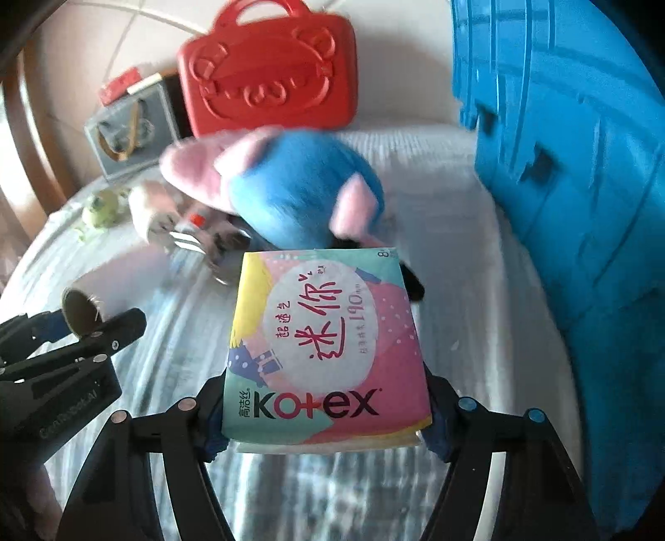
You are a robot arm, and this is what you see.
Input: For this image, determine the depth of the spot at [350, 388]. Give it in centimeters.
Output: 7.9 cm
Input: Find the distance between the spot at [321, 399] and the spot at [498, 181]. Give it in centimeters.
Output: 29.5 cm
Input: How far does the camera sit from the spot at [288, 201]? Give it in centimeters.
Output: 14.0 cm
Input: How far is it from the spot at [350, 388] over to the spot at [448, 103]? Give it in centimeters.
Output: 64.6 cm
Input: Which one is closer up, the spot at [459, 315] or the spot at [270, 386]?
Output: The spot at [270, 386]
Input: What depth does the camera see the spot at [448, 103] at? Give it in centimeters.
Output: 44.2 cm
